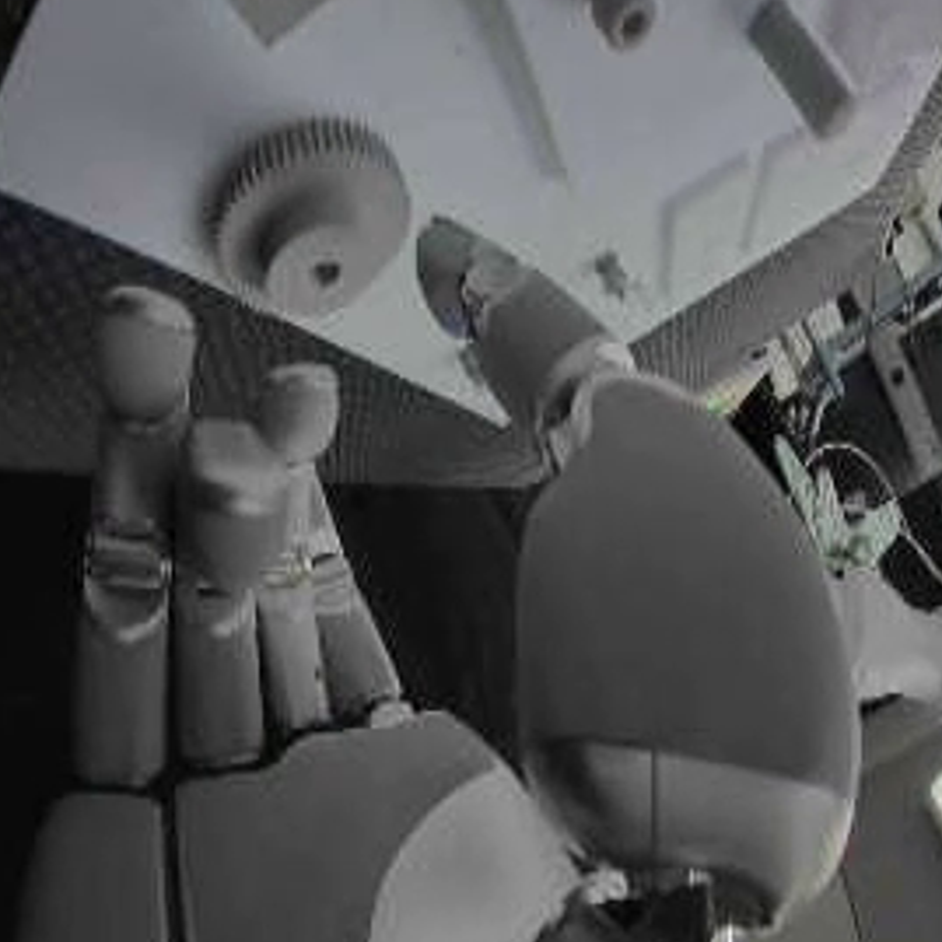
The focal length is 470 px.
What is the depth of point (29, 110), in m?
0.074
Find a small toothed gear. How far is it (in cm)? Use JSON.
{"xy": [313, 211], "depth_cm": 11.8}
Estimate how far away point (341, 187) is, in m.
0.119
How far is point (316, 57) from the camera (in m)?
0.097
